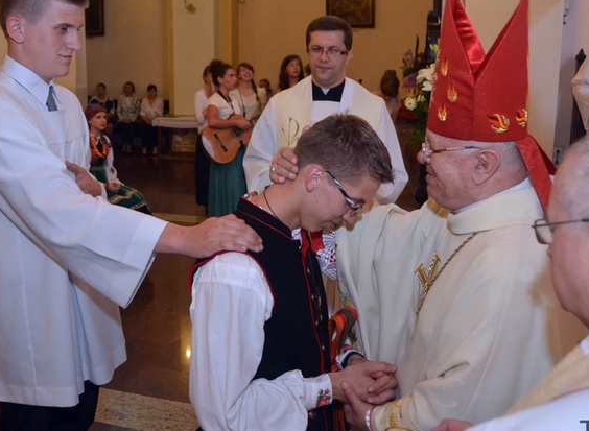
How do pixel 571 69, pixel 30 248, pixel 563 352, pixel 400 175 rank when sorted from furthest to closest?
pixel 571 69
pixel 400 175
pixel 30 248
pixel 563 352

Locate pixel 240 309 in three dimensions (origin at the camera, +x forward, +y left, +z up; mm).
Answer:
(1573, 122, -214)

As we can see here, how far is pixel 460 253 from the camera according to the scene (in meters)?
1.92

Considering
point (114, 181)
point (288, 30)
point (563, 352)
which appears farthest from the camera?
point (288, 30)

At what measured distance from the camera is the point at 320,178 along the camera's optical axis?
1764 mm

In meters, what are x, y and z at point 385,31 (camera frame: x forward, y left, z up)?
(12.81, -1.71, 3.45)

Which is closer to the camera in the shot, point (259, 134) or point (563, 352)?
point (563, 352)

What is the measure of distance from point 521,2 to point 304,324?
1.03 m

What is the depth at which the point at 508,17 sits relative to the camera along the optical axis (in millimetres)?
4377

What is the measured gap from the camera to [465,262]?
6.07 feet

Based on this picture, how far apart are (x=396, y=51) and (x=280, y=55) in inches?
88.5

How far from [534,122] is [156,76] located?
10629 millimetres

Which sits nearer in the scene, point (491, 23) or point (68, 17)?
point (68, 17)

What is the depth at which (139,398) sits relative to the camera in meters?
3.44

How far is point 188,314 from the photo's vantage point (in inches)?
185

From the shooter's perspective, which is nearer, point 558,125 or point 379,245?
point 379,245

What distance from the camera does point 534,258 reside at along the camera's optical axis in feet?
5.71

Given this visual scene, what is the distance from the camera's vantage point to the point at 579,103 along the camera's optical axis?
6817 millimetres

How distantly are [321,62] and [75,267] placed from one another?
226 centimetres

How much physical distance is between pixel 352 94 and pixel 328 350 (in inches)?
91.2

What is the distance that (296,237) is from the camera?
6.12 ft

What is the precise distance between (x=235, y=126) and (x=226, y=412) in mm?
5553

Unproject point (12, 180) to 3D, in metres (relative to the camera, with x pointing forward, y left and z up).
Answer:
(1.96, 0.80, 0.10)
